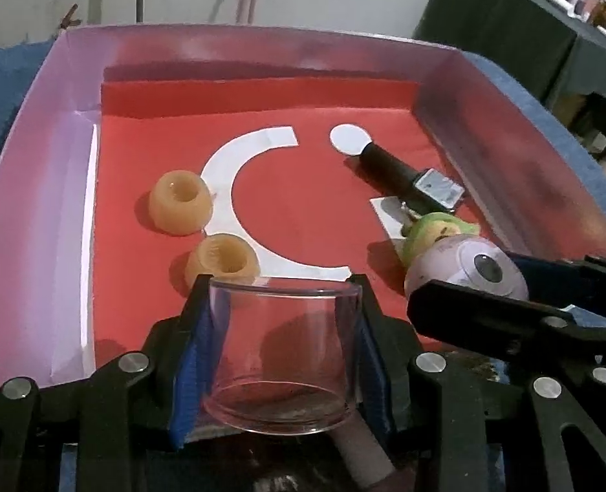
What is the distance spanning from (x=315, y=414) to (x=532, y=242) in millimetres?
237

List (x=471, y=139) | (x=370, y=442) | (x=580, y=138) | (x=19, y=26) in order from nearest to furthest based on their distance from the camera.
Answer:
(x=370, y=442), (x=471, y=139), (x=19, y=26), (x=580, y=138)

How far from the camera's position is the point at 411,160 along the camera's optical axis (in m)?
0.290

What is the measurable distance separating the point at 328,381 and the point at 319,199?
0.167 metres

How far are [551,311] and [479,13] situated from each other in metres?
1.463

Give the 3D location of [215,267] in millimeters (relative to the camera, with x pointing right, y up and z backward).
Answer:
(-41, -10, -184)

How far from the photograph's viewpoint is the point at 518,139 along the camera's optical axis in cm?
25.8

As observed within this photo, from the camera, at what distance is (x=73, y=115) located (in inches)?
9.30

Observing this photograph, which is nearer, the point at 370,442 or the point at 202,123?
the point at 370,442

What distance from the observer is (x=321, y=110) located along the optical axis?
0.977ft

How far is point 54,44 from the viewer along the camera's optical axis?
0.176 m

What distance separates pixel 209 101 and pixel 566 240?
0.876 ft

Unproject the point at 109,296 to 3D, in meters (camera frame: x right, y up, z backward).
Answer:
(-0.092, -0.027, -0.177)

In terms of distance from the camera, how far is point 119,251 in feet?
0.633

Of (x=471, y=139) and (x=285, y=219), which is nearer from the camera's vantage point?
(x=285, y=219)

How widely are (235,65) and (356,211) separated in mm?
132

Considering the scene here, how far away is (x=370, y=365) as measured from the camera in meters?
0.089

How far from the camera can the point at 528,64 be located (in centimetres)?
102.5

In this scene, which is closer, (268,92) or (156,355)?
(156,355)

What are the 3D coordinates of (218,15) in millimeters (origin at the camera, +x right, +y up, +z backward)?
(-287, 791, -1191)

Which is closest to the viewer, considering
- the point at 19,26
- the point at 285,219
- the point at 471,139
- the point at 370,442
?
the point at 370,442

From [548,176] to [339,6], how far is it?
4.409 ft

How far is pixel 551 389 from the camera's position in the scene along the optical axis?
7.0 centimetres
